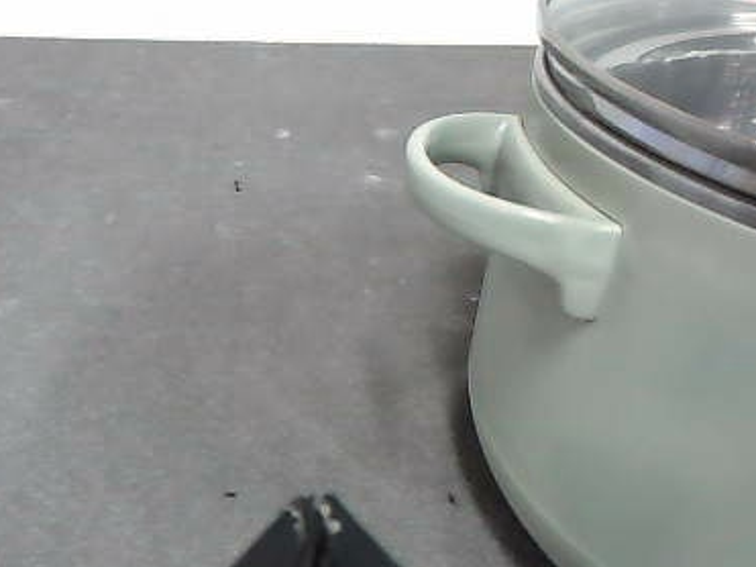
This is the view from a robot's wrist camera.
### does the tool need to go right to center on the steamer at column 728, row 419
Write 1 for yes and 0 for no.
1

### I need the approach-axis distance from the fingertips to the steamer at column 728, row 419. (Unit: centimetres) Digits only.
6.0

